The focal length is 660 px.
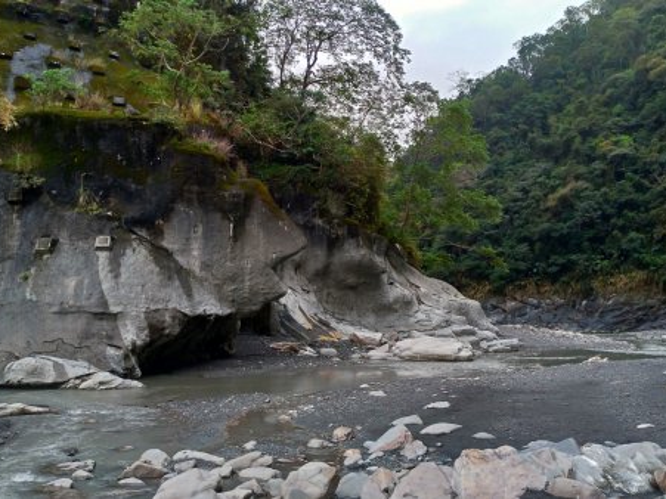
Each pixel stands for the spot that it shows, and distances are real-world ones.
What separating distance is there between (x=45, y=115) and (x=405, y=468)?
1159 cm

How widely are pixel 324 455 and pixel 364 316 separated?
16.4 meters

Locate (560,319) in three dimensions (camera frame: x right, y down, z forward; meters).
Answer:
(16.14, 4.98, 47.07)

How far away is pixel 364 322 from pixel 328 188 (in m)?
4.83

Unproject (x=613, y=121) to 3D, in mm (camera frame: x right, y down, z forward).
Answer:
(23793, -10841, 56353)

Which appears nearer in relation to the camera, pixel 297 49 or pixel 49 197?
pixel 49 197

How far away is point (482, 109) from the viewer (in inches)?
2983

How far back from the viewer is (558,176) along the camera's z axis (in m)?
55.2

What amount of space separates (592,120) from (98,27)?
48718mm

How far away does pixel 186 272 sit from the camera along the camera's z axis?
45.4 ft

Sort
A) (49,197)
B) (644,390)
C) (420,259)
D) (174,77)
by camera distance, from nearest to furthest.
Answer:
(644,390) → (49,197) → (174,77) → (420,259)

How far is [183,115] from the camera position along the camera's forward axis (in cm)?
1573

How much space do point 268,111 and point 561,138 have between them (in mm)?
45740

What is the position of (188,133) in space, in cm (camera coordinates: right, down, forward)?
(-341, -273, 1535)

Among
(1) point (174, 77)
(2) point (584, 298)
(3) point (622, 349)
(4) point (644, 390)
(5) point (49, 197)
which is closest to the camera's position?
(4) point (644, 390)

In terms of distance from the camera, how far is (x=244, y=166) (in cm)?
1811

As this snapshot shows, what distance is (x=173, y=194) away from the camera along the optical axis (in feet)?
46.4

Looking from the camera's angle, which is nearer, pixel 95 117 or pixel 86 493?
pixel 86 493

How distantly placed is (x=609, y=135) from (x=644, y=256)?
14271 millimetres

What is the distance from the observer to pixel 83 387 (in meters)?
11.4

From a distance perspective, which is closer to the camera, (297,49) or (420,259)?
(297,49)

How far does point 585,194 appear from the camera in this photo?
1976 inches

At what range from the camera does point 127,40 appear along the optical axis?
18328 millimetres
